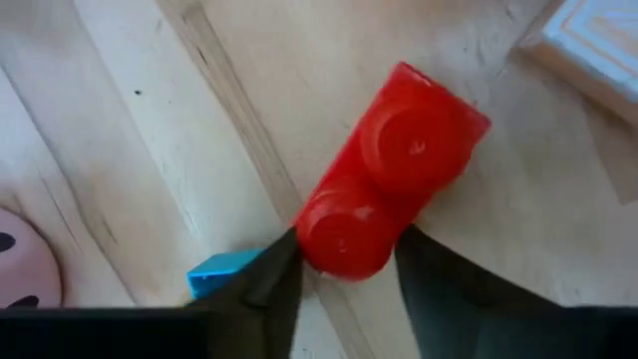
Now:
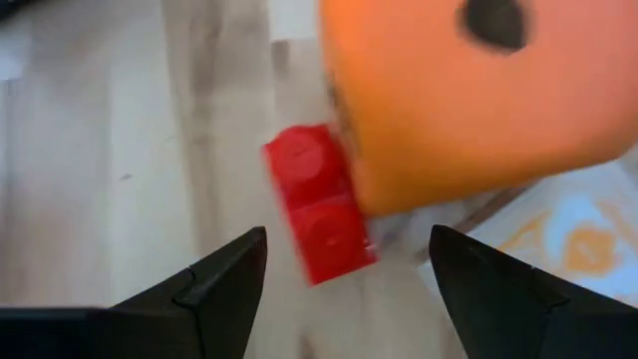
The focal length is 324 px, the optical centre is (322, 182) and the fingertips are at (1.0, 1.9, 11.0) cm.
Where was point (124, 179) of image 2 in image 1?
[136, 94]
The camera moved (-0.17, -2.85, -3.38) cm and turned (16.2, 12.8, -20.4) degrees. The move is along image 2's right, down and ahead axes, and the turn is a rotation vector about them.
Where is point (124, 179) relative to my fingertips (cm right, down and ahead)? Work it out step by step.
In image 1: (136, 94)
Lens distortion: small
Corrected for the turn = (136, 94) rotated by (-16.2, -12.8, 20.4) degrees = (76, 103)
Disparity in y = 103 − 179 = -76 px
Pixels from centre = 103 − 182 = -79 px
Depth = (focal length × move down − pixels from centre × move ahead) / disparity = (324 × (-2.85) − (-79) × (-3.38)) / (-76) = (-923.4 − 267.02) / (-76) = -1190.42 / (-76) = 15.7 cm
Right of the camera = (x − centre x) × depth / focal length = (124 − 322) × 15.7 / 324 = -9.6 cm
Down from the camera = (y − centre y) × depth / focal length = (179 − 182) × 15.7 / 324 = -0.1 cm
From the fingertips = (right, down, depth) − fingertips = (-9.6, -0.1, 15.7) − (1.0, 1.9, 11.0) = (-10.6, -2.0, 4.7) cm
Is that point where the fingertips would close? no
